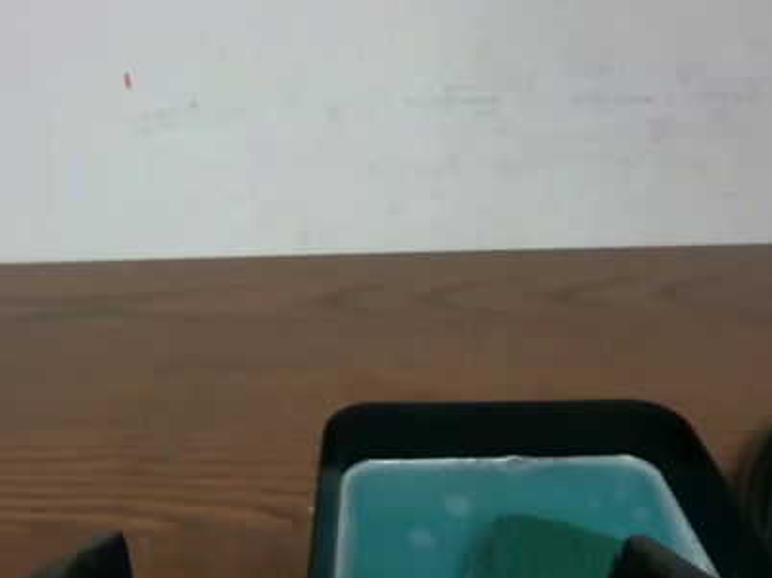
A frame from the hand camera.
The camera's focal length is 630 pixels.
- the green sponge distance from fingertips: 196 mm
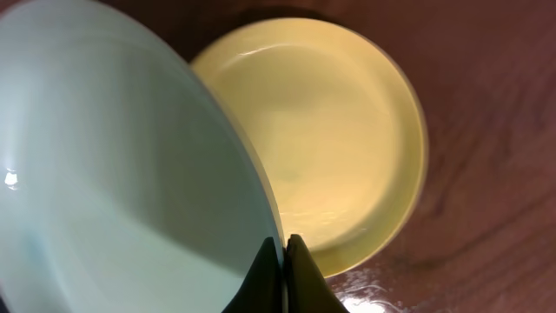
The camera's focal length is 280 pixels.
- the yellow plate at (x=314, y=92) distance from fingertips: 153 mm
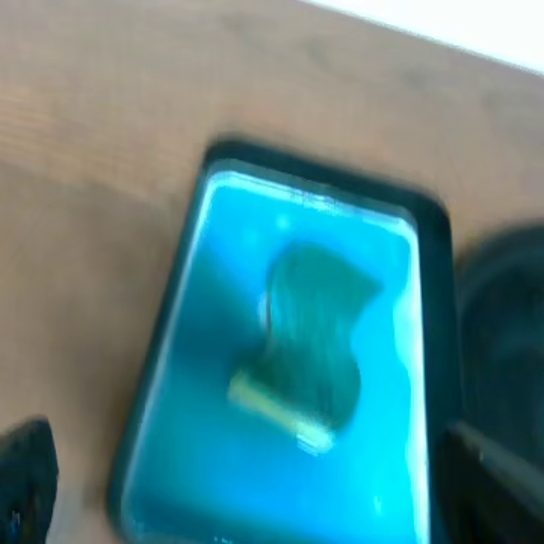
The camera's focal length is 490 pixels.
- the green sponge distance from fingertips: 186 mm
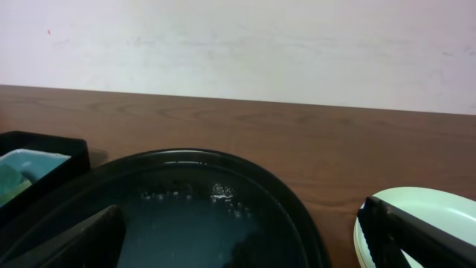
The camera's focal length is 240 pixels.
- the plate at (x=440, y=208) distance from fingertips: 308 mm
